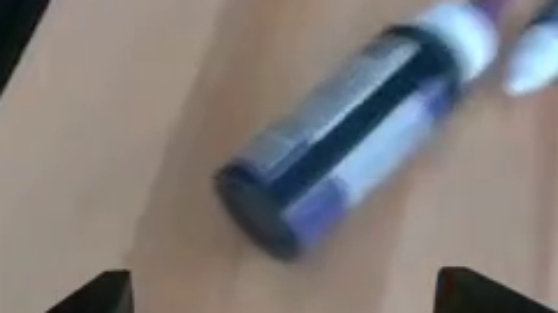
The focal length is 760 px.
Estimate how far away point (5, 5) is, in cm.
27.8
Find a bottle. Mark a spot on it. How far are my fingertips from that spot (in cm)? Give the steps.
Where the fingertips would meet: at (302, 311), depth ≈ 10.9 cm
Bottle: at (334, 149), depth ≈ 20.9 cm
Ahead = object depth − fingertip depth = 20.9 − 10.9 = 10.0 cm
Right of the fingertips ≈ 1.8 cm
Down from the fingertips ≈ -2.8 cm
Straight-line distance = √(ahead² + right² + down²) = √(10.0² + 1.8² + (-2.8)²) = 10.5 cm
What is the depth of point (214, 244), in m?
0.232
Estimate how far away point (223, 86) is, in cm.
25.9
